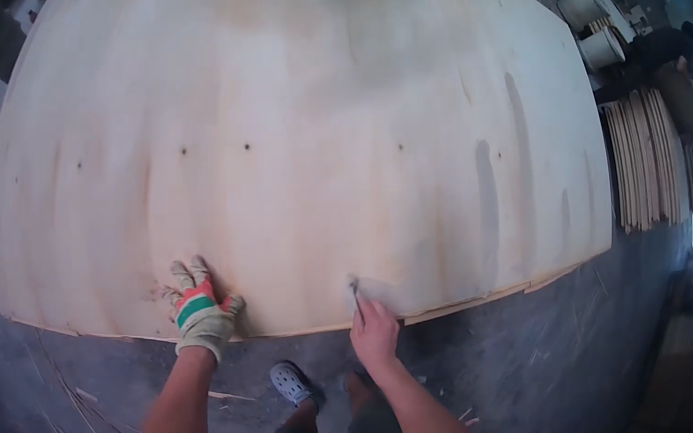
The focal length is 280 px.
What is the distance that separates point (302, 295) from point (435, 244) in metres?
0.314

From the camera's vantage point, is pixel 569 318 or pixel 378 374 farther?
pixel 569 318

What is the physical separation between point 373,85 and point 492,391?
1945mm

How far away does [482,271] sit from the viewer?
663mm

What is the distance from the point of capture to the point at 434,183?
623 mm

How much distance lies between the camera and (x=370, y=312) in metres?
0.483

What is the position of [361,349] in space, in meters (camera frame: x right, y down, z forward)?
(0.025, 0.233, 0.459)

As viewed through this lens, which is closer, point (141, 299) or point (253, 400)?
point (141, 299)

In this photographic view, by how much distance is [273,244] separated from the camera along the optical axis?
1.736ft

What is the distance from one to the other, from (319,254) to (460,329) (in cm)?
111.2

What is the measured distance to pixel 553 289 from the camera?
1.595 m

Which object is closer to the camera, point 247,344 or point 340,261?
point 340,261

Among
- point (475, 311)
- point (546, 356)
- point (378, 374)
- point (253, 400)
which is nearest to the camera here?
point (378, 374)

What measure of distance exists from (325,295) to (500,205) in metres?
0.511

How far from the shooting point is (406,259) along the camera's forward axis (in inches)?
23.76

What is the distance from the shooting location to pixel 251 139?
1.697 ft

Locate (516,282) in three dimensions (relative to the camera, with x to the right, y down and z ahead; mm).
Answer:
(501, 197, 712)

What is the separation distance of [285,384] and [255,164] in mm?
908

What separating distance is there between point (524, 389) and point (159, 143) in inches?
102.25

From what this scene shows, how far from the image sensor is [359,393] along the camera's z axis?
743mm

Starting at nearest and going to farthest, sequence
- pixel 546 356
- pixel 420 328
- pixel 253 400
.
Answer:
1. pixel 253 400
2. pixel 420 328
3. pixel 546 356

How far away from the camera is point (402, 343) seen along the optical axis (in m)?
1.182

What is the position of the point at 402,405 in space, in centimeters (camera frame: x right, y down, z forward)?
(8.7, 30.9, 38.2)
